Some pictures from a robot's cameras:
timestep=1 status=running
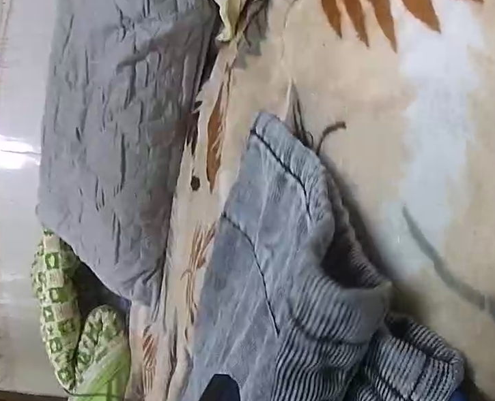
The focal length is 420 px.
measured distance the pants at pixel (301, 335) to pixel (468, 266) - 5.9 centimeters
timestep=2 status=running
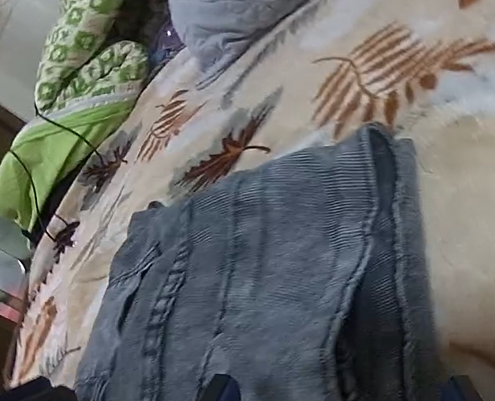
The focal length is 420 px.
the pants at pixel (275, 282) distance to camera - 17.0 centimeters
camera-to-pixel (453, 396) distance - 9.1 centimeters
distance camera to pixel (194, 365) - 16.9 centimeters
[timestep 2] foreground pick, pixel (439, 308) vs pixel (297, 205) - pixel (439, 308)
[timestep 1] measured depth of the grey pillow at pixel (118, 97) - 56.0 centimeters
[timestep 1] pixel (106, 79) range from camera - 56.3 centimeters
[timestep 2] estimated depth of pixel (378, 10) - 34.3 centimeters
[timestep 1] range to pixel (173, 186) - 64.2 centimeters
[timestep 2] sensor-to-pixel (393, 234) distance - 15.0 centimeters
